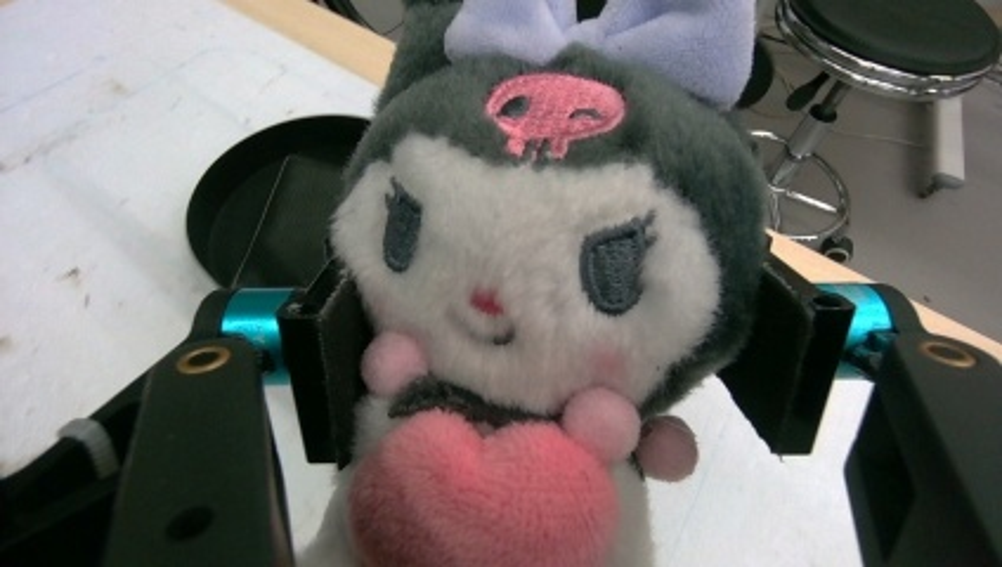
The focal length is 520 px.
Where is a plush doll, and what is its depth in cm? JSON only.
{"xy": [547, 237], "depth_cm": 7.2}
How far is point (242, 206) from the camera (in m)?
0.342
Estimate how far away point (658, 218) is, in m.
0.072
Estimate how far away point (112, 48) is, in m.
0.426
